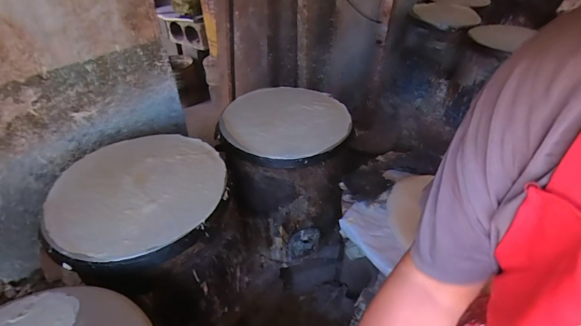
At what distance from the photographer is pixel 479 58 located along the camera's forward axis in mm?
1496

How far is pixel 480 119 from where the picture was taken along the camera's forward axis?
0.817ft

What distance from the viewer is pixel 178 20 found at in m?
2.183

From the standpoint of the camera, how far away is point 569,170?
7.52 inches

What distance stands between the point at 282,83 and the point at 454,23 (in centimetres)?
101.6

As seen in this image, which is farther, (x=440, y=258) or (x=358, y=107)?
(x=358, y=107)

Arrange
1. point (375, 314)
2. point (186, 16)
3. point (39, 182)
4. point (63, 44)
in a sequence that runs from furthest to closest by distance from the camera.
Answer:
1. point (186, 16)
2. point (39, 182)
3. point (63, 44)
4. point (375, 314)

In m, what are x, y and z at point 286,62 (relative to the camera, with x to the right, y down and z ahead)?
(-0.023, -0.571, 1.786)

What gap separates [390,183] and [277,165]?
38.4 centimetres

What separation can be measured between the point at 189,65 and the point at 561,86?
7.918 feet

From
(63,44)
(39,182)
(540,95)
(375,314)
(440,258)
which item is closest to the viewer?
(540,95)

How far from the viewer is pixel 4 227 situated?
77.9 cm

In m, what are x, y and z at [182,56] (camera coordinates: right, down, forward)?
(-0.815, -0.811, 2.386)

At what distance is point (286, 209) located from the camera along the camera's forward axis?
0.923 m

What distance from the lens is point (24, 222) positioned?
2.645 feet

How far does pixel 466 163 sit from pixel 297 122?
647 mm

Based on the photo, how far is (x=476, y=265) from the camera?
28.9 cm

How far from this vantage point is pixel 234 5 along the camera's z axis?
5.896 feet

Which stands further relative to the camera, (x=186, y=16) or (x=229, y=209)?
(x=186, y=16)

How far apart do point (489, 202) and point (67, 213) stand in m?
0.691

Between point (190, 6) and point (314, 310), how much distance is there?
2.087 metres

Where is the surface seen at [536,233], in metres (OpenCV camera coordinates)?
(0.173, 0.050, 0.222)

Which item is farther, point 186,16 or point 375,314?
point 186,16
